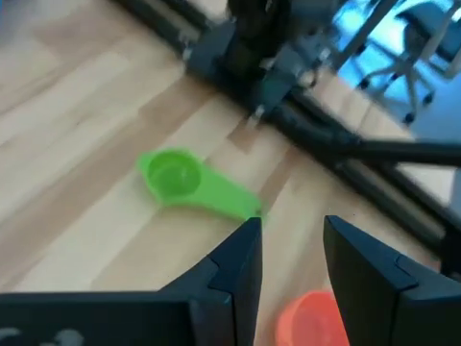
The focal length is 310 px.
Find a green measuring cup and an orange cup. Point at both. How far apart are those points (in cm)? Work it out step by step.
Green measuring cup: at (182, 182), depth ≈ 29.5 cm
Orange cup: at (309, 327), depth ≈ 26.3 cm
Difference across the image ≈ 16.9 cm
Depth difference = 29.5 - 26.3 = 3.2 cm
Distance = √(difference across the image² + depth difference²) = √(16.9² + 3.2²) = 17.2 cm
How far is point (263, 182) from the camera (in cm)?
35.1
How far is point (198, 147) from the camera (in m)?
0.338
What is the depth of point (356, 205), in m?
0.393
